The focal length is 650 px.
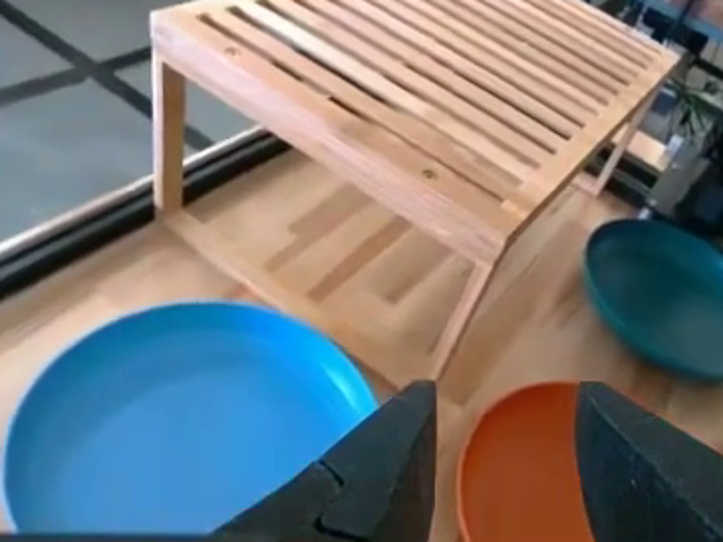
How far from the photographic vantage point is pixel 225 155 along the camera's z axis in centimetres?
58.0

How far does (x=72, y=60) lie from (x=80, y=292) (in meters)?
1.944

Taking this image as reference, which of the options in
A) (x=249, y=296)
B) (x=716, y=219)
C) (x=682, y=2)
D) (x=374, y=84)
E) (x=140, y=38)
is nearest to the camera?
(x=374, y=84)

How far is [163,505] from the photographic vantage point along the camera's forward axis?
0.367m

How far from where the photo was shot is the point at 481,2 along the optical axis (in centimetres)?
54.8

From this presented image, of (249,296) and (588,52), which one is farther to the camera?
(588,52)

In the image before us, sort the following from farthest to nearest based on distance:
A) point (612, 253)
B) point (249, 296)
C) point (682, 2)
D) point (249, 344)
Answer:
point (682, 2) → point (612, 253) → point (249, 296) → point (249, 344)

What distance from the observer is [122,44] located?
2.287 metres

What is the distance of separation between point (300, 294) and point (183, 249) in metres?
0.095

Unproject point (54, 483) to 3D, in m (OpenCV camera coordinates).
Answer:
(-0.159, 0.112, 0.357)

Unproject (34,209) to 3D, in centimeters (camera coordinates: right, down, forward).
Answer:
(-77.3, -14.5, 167.1)

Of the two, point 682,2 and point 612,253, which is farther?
point 682,2

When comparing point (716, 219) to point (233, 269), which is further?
point (716, 219)

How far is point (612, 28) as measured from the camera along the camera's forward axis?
593 mm

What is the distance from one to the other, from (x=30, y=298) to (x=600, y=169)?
0.568 meters

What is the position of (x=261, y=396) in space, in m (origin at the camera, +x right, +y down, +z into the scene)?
(-0.063, 0.081, 0.424)

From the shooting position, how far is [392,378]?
17.87 inches

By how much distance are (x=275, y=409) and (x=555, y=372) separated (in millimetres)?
224

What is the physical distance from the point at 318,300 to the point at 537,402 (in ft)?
0.594

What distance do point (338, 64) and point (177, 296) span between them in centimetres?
19.6

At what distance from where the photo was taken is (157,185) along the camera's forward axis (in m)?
0.499

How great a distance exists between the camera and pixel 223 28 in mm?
417

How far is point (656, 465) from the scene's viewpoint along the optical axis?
7.0 centimetres
